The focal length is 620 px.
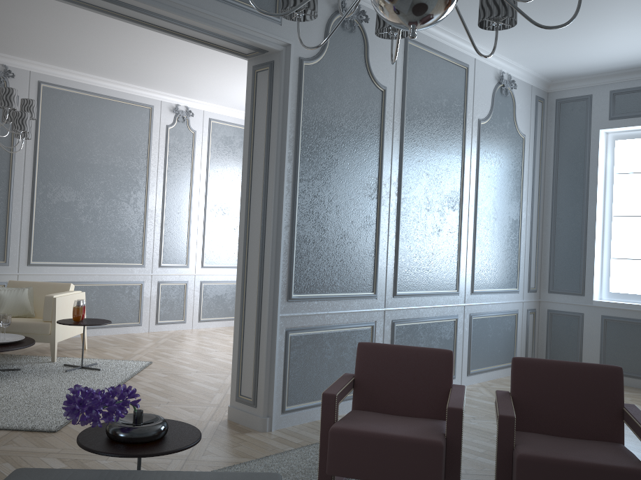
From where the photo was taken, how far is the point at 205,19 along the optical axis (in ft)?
10.4

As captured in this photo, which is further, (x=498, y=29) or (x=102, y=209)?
(x=102, y=209)

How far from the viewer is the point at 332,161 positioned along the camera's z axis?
152 inches

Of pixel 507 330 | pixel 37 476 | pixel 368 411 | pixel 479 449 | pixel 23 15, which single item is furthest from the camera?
pixel 507 330

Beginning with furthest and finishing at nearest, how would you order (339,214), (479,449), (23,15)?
(23,15) → (339,214) → (479,449)

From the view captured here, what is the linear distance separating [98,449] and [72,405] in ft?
0.74

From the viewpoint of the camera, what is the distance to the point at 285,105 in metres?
3.58

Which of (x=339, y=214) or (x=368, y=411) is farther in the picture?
(x=339, y=214)

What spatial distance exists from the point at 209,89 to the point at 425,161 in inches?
126

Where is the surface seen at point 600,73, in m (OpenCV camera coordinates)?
(2.50, -1.49, 5.56)

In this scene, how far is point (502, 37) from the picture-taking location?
4.76 metres

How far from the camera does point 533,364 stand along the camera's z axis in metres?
2.72

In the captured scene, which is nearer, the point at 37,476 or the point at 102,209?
the point at 37,476

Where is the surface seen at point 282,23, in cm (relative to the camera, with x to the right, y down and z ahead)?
(-22, -124, 354)

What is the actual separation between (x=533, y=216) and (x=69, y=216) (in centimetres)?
462

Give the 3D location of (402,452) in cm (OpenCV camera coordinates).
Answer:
(31, 81, 237)

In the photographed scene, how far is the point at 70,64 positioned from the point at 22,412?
12.3 ft

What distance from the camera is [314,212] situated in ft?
12.4

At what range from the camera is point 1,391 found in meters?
4.07

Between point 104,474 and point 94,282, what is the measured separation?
5.07 m

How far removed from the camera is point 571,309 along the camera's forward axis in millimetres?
5754

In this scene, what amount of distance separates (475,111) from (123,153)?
384 cm

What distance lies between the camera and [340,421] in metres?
2.54
